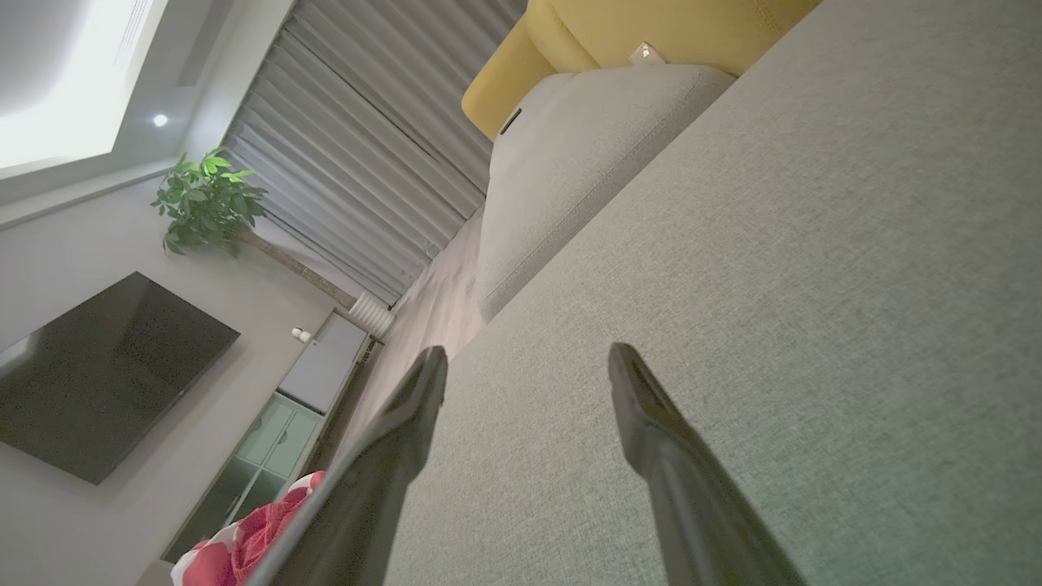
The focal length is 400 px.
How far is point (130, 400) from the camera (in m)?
2.048
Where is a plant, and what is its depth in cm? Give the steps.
Position in the image: (208, 199)
Endpoints: (175, 252), (232, 169)
Size in pixels = sqrt((232 - 175)^2 + (252 - 169)^2) = 101 px
Actual size: about 78.1 cm
Depth = focal length * actual size / size in pixels = 400 * 78.1 / 101 = 309.3 cm
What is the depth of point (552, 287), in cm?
39.5
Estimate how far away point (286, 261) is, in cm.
340.9
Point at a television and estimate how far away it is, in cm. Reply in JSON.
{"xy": [98, 373], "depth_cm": 200.8}
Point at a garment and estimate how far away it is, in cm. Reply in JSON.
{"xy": [245, 541], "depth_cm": 44.0}
